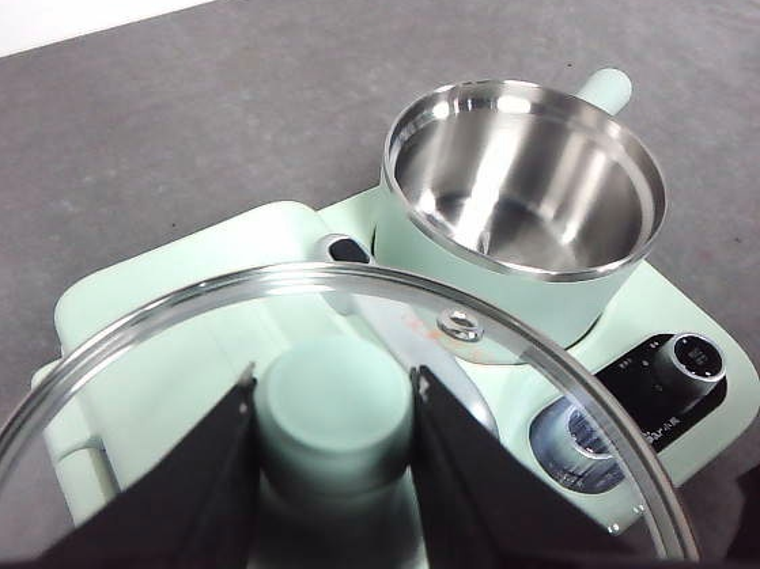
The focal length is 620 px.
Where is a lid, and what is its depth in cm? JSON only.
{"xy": [290, 413], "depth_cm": 9.9}
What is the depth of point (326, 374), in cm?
10.7
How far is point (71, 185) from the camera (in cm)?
51.0
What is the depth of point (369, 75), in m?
0.633
